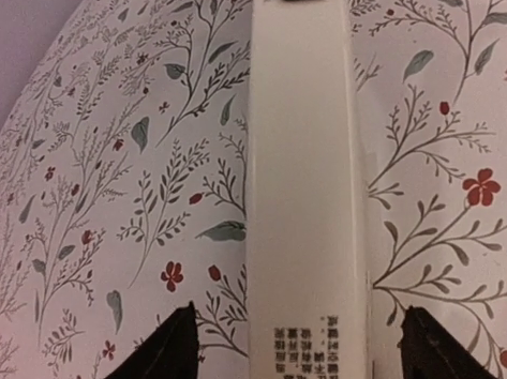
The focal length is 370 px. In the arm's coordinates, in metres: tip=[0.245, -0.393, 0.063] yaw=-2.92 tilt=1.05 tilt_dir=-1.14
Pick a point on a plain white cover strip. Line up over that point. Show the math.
Plain white cover strip: pixel (308, 285)
Going straight down, the gripper lands at: (300, 326)
Offset right in the picture ≈ 0.009 m
Offset up in the picture ≈ 0.009 m
Picture right, in the arm's axes = (cos(yaw), sin(yaw)) = (cos(-2.92), sin(-2.92)) = (-0.976, -0.220)
Picture up, in the arm's axes = (-sin(yaw), cos(yaw)) = (0.220, -0.976)
Move = offset right × picture right + offset up × picture up = 0.009 × (-0.976, -0.220) + 0.009 × (0.220, -0.976) = (-0.007, -0.011) m
Target = tip + move = (0.245, -0.393) + (-0.007, -0.011) = (0.238, -0.404) m
Distance to move = √((-0.007)² + (-0.011)²) = 0.013 m
Lined up already (within 0.02 m)? 0.013 < 0.02, so yes
